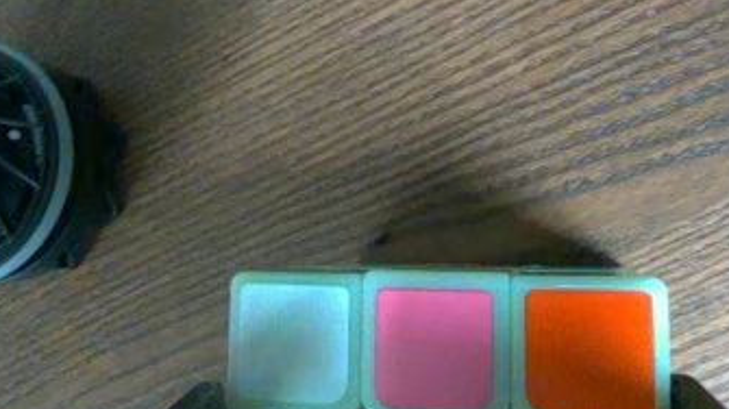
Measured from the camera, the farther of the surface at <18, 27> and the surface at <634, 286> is the surface at <18, 27>.
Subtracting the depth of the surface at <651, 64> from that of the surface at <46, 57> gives 41 millimetres.
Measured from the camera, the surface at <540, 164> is 140 millimetres away.
